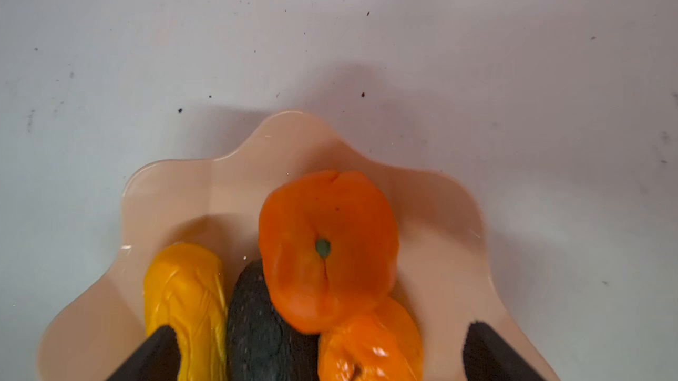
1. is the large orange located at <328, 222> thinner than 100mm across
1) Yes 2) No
1
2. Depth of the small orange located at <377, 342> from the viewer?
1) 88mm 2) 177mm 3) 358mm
2
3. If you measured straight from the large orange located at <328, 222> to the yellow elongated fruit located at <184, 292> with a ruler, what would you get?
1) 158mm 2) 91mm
2
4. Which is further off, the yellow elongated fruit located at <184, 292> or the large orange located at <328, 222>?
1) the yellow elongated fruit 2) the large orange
1
